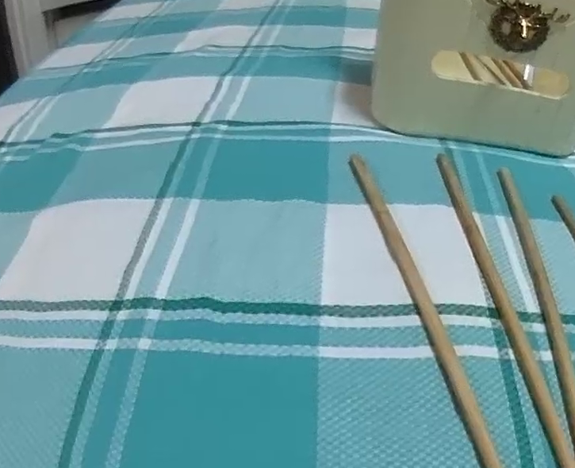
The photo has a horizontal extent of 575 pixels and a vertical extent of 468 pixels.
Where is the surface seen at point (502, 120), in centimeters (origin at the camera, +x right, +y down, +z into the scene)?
(14.3, -8.4, 31.2)

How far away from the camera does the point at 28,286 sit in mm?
231

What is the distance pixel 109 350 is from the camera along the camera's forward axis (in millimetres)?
198

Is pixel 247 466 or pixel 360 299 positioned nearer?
pixel 247 466

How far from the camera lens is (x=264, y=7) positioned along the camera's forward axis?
23.96 inches

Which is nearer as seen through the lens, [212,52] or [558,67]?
[558,67]

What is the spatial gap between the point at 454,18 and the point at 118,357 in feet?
0.864

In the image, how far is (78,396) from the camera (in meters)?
0.180

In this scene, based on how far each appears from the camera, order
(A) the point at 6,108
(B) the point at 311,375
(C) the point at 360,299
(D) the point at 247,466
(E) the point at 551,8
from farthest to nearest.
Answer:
1. (A) the point at 6,108
2. (E) the point at 551,8
3. (C) the point at 360,299
4. (B) the point at 311,375
5. (D) the point at 247,466

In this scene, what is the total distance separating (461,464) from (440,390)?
0.107ft

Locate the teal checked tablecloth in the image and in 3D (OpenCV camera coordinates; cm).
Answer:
(155, 376), at (-5.4, 5.4, 18.6)

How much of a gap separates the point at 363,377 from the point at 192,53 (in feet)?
1.308

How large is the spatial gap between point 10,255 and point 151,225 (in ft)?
0.287

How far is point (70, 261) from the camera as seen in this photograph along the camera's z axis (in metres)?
0.243

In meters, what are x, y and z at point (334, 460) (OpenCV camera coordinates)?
(0.015, 0.077, 0.156)

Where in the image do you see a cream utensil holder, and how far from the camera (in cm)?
(496, 58), 28.3 cm

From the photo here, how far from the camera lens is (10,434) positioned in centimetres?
16.7

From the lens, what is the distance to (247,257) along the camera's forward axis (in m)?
0.237

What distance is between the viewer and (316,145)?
31.8 cm
